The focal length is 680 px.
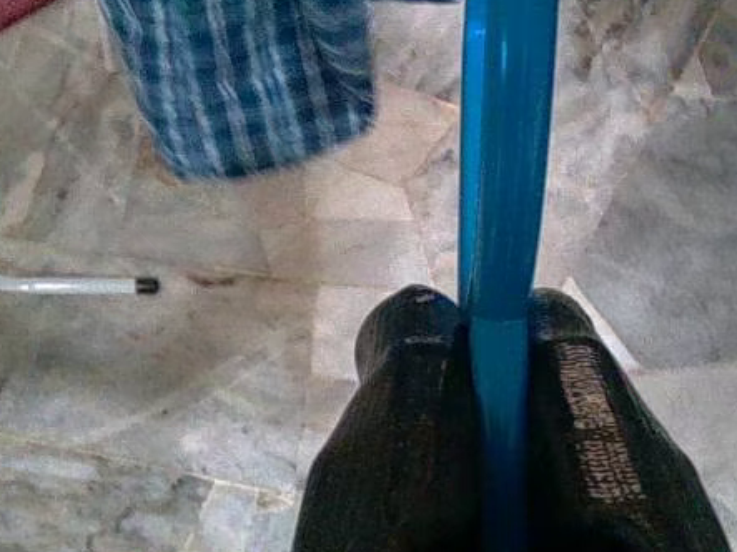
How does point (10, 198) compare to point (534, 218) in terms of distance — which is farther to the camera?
point (10, 198)

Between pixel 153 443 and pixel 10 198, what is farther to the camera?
pixel 10 198

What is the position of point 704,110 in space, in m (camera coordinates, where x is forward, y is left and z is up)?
(1.034, -0.530, 0.262)

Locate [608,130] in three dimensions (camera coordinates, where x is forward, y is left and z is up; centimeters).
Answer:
(104.8, -37.9, 23.0)

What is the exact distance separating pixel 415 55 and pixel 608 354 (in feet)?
4.003

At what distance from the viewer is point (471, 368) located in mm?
71

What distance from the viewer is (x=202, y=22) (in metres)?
0.268

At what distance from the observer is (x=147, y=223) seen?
1.117 m

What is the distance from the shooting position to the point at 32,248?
113.2 centimetres

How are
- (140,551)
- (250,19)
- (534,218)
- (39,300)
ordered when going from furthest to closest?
(39,300) > (140,551) > (250,19) > (534,218)

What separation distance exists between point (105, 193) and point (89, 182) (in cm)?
4.7

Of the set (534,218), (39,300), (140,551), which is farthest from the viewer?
(39,300)

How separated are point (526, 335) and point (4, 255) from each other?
1.217 m

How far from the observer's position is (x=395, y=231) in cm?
101.4

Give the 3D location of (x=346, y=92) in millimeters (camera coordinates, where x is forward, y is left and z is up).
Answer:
(315, 9, 84)

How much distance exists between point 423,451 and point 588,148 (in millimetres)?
1053

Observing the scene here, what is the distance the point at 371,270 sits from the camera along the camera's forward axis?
984 mm

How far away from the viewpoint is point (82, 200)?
1.173m

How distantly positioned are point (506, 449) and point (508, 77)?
37 millimetres

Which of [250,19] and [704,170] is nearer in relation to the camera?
[250,19]

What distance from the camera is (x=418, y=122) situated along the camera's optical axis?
113.2cm

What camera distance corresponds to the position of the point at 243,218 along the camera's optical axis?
3.553ft

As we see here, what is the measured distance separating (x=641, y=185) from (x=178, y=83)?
84.2 cm
